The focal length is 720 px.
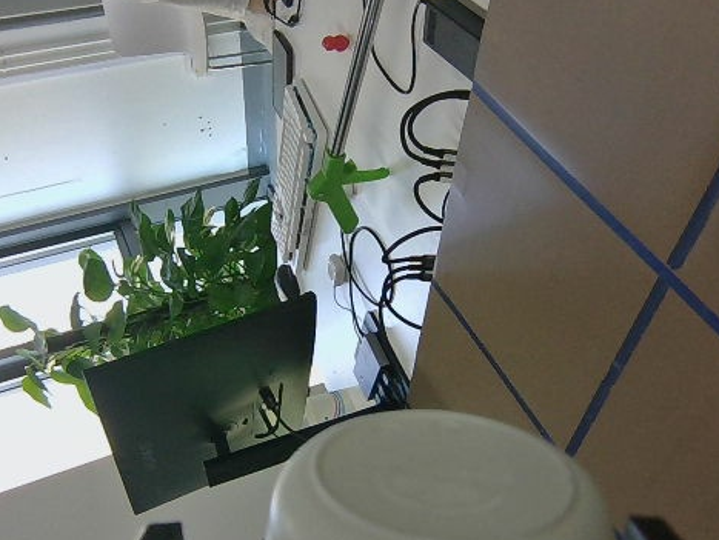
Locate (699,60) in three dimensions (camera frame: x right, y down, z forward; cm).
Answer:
(18.7, -11.5, 39.8)

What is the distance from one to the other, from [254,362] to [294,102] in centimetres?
44.8

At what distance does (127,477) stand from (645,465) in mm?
816

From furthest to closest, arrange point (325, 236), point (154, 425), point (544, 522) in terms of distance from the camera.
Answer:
point (325, 236) > point (154, 425) > point (544, 522)

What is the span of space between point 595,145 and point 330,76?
25.52 inches

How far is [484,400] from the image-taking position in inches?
29.19

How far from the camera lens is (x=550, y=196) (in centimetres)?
55.1

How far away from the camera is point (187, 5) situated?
1.471 meters

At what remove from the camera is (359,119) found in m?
1.023

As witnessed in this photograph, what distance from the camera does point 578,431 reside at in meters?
0.603

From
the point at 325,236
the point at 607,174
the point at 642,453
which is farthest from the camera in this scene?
the point at 325,236

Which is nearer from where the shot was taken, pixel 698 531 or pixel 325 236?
pixel 698 531

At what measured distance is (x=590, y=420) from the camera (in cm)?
58.2

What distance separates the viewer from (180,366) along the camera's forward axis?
94.7 centimetres

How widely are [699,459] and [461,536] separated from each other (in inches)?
17.20

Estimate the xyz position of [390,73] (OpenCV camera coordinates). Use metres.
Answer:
(0.038, -0.246, 0.896)

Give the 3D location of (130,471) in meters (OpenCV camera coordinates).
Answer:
(-0.348, 0.306, 1.076)

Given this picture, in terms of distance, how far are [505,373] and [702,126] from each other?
33.7 cm

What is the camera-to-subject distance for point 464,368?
0.762 metres

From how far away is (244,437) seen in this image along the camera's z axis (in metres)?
1.156

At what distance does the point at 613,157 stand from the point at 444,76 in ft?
1.104

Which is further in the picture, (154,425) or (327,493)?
(154,425)

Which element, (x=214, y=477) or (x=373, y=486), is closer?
(x=373, y=486)
